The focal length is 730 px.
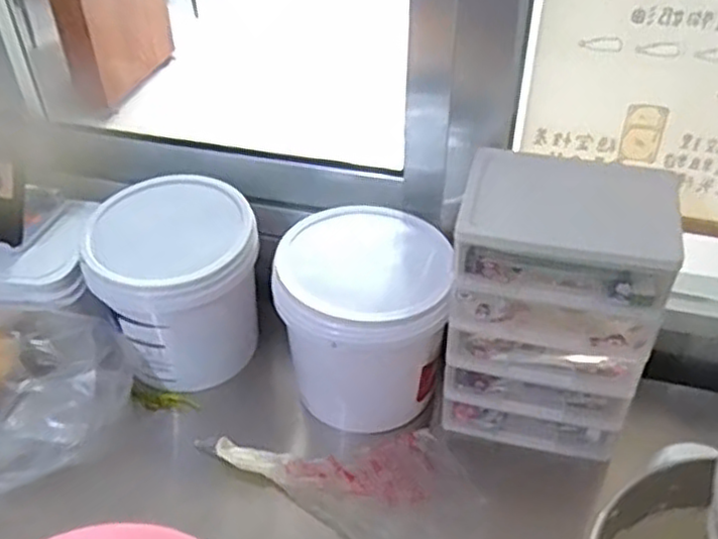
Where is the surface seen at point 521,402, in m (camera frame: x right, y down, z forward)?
(0.179, 0.146, 0.801)

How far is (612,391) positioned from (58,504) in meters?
0.62

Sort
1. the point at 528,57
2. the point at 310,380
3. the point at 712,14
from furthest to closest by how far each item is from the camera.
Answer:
the point at 310,380 > the point at 528,57 > the point at 712,14

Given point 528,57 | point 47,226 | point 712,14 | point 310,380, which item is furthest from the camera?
point 47,226

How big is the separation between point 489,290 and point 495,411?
19.8 cm

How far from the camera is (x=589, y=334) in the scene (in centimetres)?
70.3

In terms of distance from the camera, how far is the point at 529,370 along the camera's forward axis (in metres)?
0.76

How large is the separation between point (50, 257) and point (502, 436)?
575 millimetres

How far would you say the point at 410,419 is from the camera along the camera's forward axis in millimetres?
859

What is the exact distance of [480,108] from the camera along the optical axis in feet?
2.55

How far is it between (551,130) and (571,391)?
0.28 meters

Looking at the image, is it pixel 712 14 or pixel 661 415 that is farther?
pixel 661 415

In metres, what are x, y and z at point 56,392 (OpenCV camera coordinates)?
(-0.317, 0.129, 0.766)

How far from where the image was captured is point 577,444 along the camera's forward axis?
0.81 metres

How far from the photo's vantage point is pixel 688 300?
0.84 m

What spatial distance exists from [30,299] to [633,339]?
0.66 meters

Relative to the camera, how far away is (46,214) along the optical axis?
0.91 metres

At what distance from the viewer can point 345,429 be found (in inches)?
34.37

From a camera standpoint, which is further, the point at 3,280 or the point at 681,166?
the point at 3,280

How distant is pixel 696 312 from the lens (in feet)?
2.77

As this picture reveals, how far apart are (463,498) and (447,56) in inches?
18.39

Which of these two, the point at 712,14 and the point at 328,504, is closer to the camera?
the point at 712,14

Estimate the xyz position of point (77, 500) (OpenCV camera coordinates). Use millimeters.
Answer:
(-323, 264, 835)
